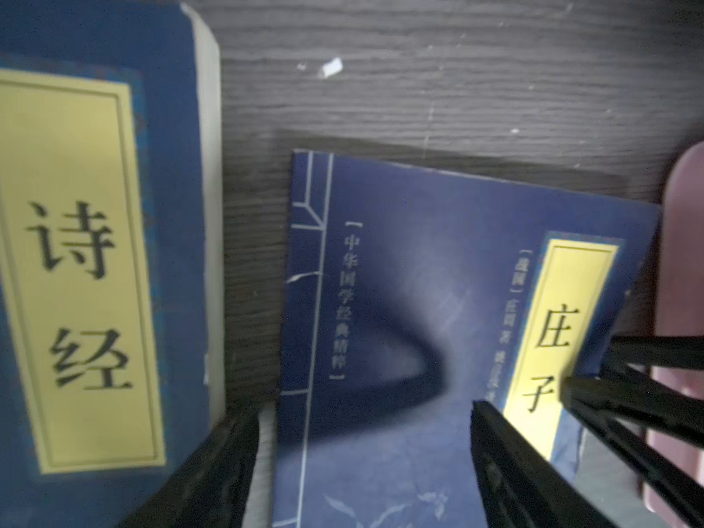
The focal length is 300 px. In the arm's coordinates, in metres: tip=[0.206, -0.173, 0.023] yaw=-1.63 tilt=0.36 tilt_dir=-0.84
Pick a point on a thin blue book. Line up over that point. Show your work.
Thin blue book: at (408, 297)
Where the gripper would land: (352, 409)
Gap right in the image ≈ 0.018 m
Gap up in the image ≈ 0.037 m
Image right, in the arm's axes = (cos(yaw), sin(yaw)) = (cos(-1.63), sin(-1.63)) = (-0.059, -0.998)
Image up, in the arm's axes = (-sin(yaw), cos(yaw)) = (0.998, -0.059)
Move = gap right × image right + gap up × image up = 0.018 × (-0.059, -0.998) + 0.037 × (0.998, -0.059) = (0.036, -0.020) m
New position = tip + move = (0.206, -0.173) + (0.036, -0.020) = (0.242, -0.193) m
Length of the move = √(0.036² + (-0.020)²) = 0.041 m
Lined up before the move (within 0.02 m)? 0.041 ≥ 0.02, so no
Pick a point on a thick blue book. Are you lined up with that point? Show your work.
Thick blue book: at (64, 255)
Where the gripper would land: (352, 409)
Gap right in the image ≈ -0.067 m
Gap up in the image ≈ 0.055 m
Image right, in the arm's axes = (cos(yaw), sin(yaw)) = (cos(-1.63), sin(-1.63)) = (-0.059, -0.998)
Image up, in the arm's axes = (-sin(yaw), cos(yaw)) = (0.998, -0.059)
Move = gap right × image right + gap up × image up = -0.067 × (-0.059, -0.998) + 0.055 × (0.998, -0.059) = (0.059, 0.064) m
New position = tip + move = (0.206, -0.173) + (0.059, 0.064) = (0.265, -0.109) m
Length of the move = √(0.059² + 0.064²) = 0.087 m
Lined up (within 0.02 m)? 0.087 ≥ 0.02, so no
